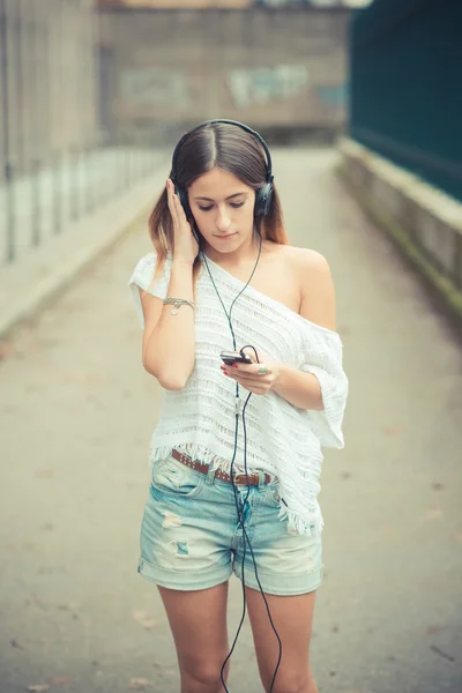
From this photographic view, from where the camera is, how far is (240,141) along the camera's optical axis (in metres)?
2.78

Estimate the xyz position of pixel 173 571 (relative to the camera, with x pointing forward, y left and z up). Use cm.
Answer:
(279, 14, -56)

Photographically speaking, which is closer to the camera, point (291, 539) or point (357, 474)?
point (291, 539)

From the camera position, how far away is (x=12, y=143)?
29.0 meters

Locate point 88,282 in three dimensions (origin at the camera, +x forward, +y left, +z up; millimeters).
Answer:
(13602, 1729, 777)

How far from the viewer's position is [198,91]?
172 ft

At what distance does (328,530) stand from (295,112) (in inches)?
1892

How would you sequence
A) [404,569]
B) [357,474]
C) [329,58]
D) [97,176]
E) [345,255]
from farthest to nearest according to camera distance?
[329,58] → [97,176] → [345,255] → [357,474] → [404,569]

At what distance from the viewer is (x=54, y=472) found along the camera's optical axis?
20.7 feet

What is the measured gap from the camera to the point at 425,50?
46.4 feet

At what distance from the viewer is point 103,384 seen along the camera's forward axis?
837 centimetres

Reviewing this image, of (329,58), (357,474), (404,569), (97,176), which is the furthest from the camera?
(329,58)

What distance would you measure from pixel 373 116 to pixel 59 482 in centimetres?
1865

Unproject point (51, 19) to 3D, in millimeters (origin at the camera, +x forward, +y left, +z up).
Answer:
(34188, 5472, 9977)

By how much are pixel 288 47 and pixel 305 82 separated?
1839 mm

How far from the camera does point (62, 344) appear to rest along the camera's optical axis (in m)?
9.86

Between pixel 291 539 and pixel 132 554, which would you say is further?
pixel 132 554

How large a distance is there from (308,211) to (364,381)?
12883 mm

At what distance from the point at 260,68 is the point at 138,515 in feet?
159

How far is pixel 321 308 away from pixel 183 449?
0.51 metres

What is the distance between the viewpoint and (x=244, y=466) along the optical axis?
110 inches

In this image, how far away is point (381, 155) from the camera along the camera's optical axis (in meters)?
21.7

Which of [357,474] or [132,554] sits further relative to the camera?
[357,474]
